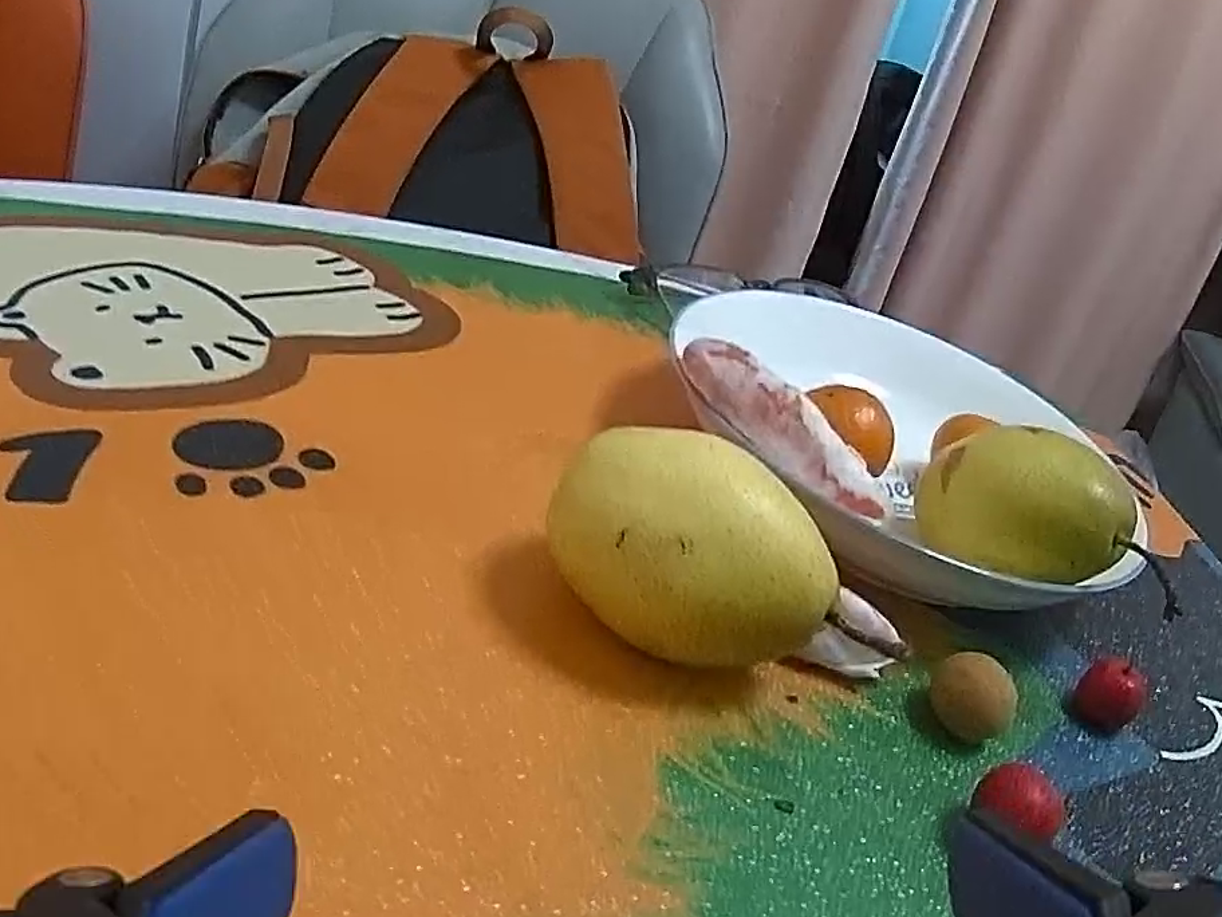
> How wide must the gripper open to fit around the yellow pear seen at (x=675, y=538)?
About 7.7 cm across.
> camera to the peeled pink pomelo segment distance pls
Somewhere near 31.4 cm.
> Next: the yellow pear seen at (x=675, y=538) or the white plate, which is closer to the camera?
The nearer one is the yellow pear.
